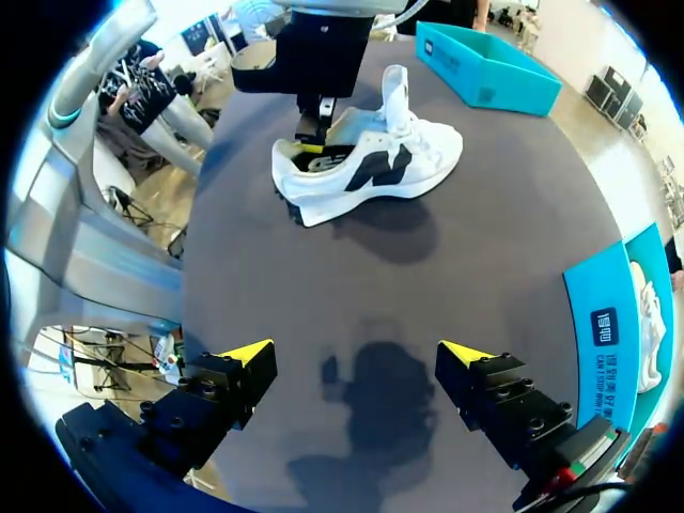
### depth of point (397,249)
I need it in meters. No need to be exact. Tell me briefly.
The range from the camera to point (397,249) is 0.30m.

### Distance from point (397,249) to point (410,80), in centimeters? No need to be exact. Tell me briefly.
The Euclidean distance from point (410,80) to point (397,249) measures 48cm.

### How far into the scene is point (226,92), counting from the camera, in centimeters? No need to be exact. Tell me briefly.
The distance between the lens and point (226,92) is 207cm.

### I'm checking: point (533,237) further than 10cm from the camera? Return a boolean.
True

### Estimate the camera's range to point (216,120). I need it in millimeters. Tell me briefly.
From where the picture was taken, point (216,120) is about 1729mm away.

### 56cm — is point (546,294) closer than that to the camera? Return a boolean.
True

